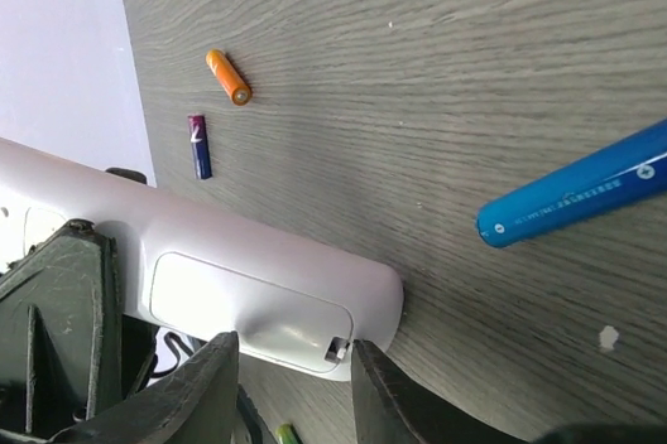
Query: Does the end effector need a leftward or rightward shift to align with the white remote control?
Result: left
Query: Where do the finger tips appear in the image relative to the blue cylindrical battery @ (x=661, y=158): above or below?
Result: below
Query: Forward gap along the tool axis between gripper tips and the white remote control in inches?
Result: around 0.4 inches
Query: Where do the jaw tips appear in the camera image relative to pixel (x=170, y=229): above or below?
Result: below
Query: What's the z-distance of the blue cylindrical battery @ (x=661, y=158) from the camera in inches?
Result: around 2.7 inches
